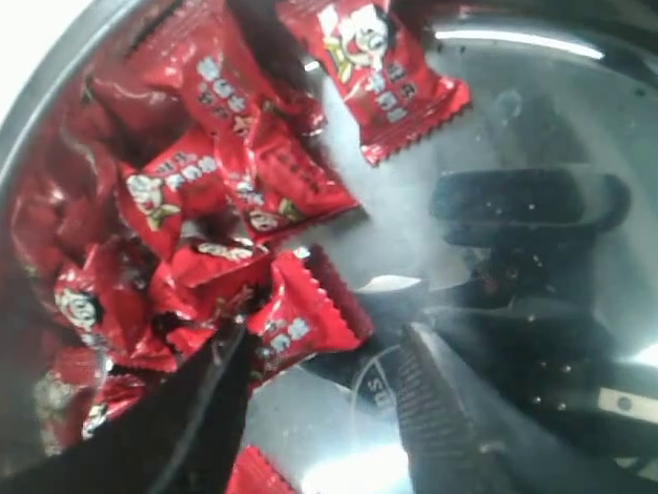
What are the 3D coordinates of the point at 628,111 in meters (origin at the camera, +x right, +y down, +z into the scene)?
(0.063, -0.029, 0.109)

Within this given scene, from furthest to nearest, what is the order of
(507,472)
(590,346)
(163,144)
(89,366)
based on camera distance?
(89,366), (163,144), (590,346), (507,472)

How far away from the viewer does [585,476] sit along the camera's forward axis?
0.07 m

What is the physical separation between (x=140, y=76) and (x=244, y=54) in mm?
27

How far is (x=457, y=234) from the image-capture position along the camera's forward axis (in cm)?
12.5

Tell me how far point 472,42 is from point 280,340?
0.08m

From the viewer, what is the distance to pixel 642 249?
0.11 meters

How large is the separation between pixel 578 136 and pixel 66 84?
0.12 m

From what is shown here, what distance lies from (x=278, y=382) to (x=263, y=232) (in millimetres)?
43

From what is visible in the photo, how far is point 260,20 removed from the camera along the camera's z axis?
119 mm

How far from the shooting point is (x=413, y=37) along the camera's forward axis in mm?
114

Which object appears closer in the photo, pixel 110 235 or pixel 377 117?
pixel 377 117

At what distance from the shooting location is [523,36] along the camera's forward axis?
0.376 feet

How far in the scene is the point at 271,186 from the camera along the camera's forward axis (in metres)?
0.12

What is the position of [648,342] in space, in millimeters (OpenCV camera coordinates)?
(67, 20, 112)

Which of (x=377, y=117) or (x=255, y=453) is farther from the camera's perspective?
(x=255, y=453)

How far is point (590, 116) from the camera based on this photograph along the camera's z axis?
11.2cm

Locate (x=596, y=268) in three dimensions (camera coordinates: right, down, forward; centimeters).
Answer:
(5.8, 0.5, 11.4)

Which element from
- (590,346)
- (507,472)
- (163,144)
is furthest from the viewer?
(163,144)

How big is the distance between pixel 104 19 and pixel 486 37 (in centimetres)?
8.5

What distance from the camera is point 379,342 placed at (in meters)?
0.13

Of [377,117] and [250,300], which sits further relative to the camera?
[250,300]

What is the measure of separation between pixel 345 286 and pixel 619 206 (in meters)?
0.07
